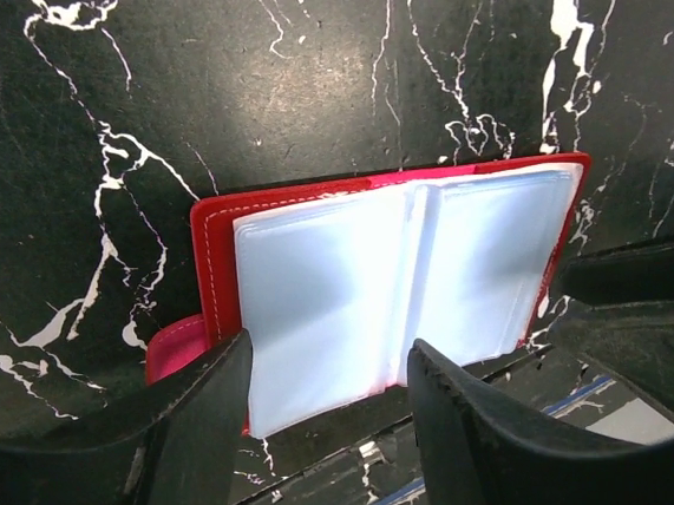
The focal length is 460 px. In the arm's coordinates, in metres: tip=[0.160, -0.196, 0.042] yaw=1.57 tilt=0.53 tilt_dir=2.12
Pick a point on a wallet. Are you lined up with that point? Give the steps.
Wallet: at (337, 271)
Going straight down, the gripper lands at: (307, 317)
Offset right in the image ~ 0.012 m
Offset up in the image ~ 0.015 m
Image right, in the arm's axes = (cos(yaw), sin(yaw)) = (cos(1.57), sin(1.57)) = (0.001, 1.000)
Image up, in the arm's axes = (-sin(yaw), cos(yaw)) = (-1.000, 0.001)
Move = offset right * image right + offset up * image up = 0.012 * (0.001, 1.000) + 0.015 * (-1.000, 0.001) = (-0.015, 0.012) m
Target = tip + move = (0.160, -0.196) + (-0.015, 0.012) = (0.145, -0.184) m
Length of the move = sqrt((-0.015)**2 + 0.012**2) = 0.019 m
Lined up (within 0.02 m)? 0.019 < 0.02, so yes
